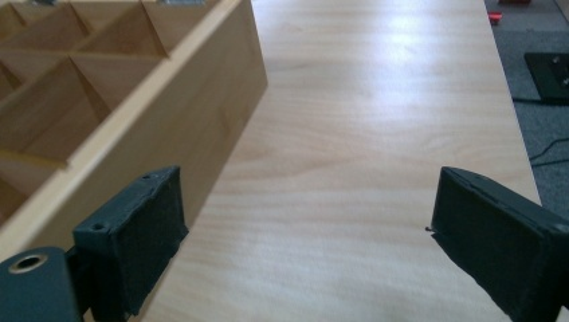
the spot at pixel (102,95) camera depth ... 18 centimetres
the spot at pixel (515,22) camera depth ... 142 centimetres
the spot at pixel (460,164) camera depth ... 17 centimetres
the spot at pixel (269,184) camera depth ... 18 centimetres
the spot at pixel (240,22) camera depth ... 19 centimetres
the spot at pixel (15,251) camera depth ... 9 centimetres
